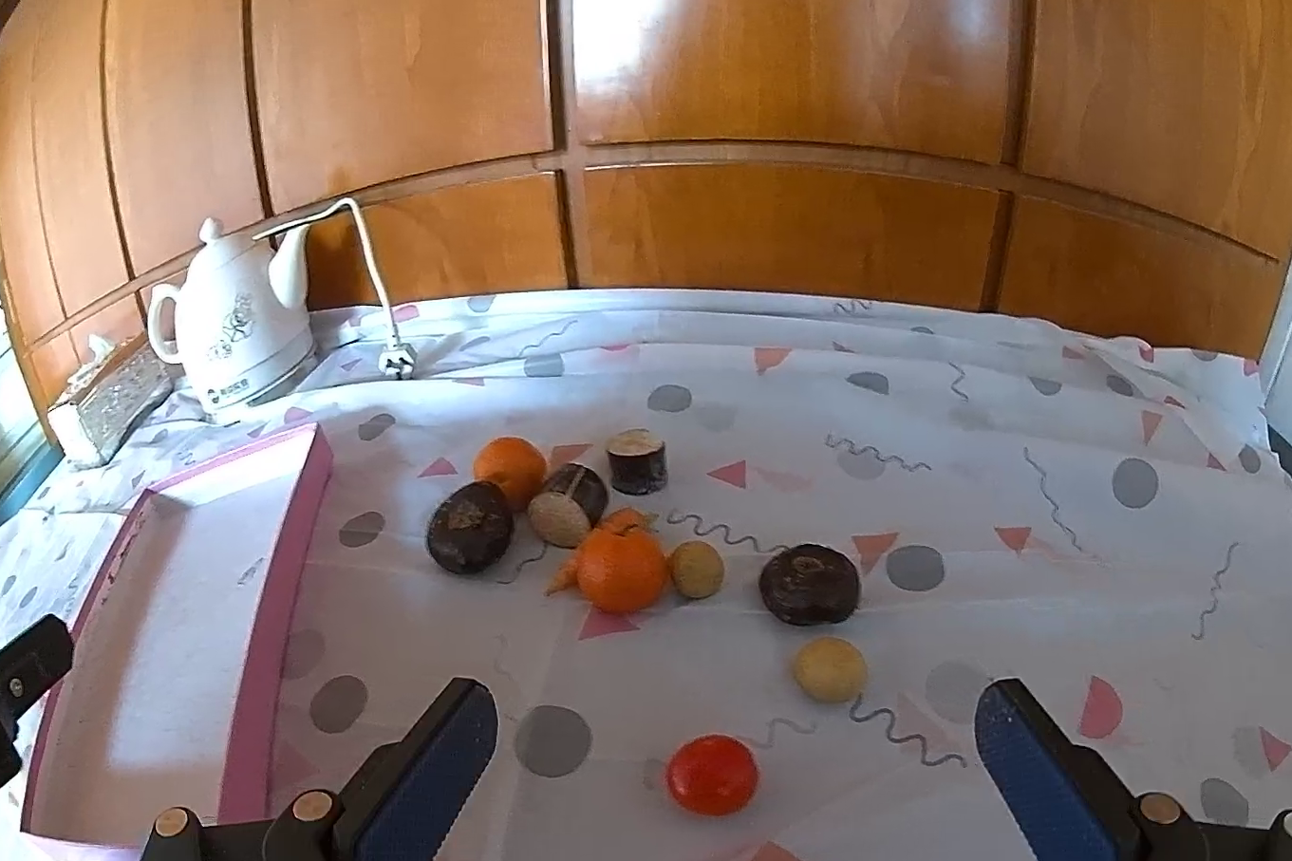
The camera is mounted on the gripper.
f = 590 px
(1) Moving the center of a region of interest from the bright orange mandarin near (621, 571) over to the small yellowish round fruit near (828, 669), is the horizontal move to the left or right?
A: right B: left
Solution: A
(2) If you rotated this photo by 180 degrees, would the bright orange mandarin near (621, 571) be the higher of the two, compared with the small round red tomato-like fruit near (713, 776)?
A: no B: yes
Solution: A
